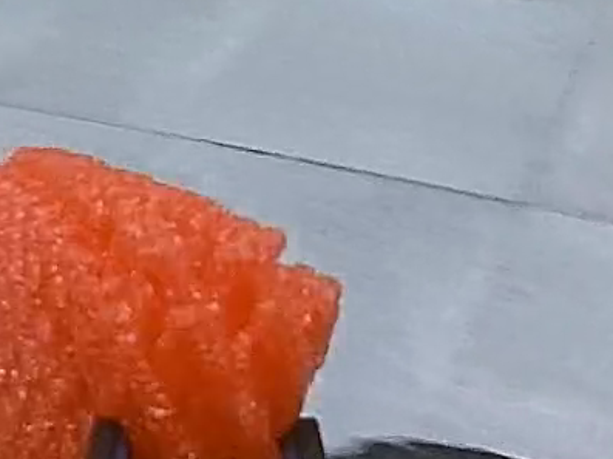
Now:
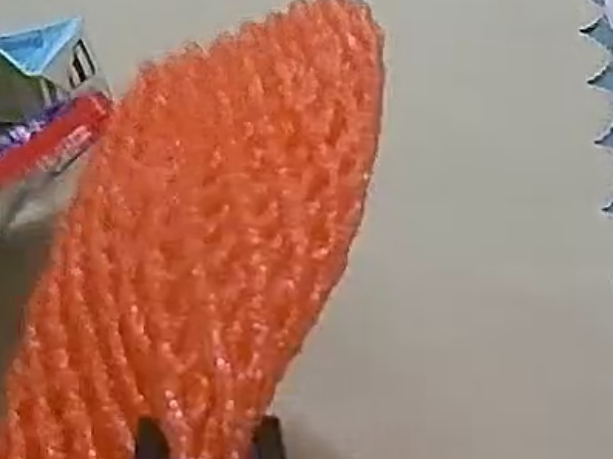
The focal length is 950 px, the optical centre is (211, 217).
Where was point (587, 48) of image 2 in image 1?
out of view
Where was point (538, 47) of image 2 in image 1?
out of view
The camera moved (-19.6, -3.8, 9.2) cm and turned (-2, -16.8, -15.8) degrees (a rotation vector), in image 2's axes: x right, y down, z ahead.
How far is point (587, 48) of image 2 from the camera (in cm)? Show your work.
Same point in image 1: out of view, so can't triangulate
Depth ≈ 35.6 cm
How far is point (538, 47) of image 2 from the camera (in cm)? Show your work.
Same point in image 1: out of view, so can't triangulate
Depth ≈ 36.4 cm
